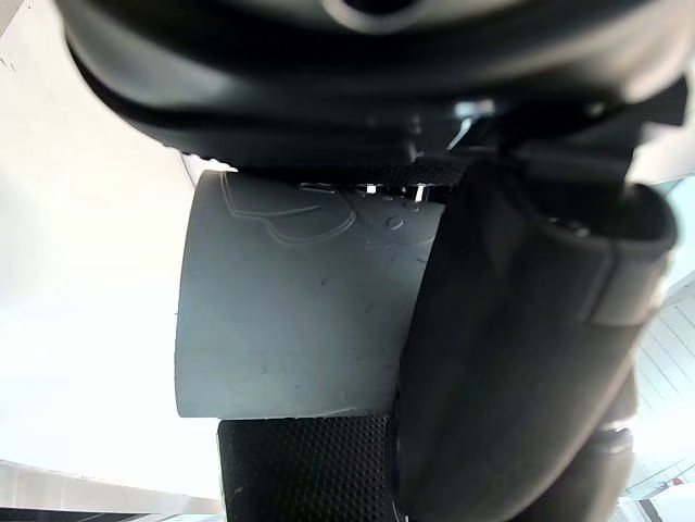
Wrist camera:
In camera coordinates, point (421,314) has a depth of 6.7 cm.
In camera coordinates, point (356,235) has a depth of 7.8 cm.
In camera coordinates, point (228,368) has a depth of 7.1 cm.
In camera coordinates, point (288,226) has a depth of 7.6 cm.
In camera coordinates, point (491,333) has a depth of 5.2 cm.
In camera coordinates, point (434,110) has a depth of 4.7 cm.
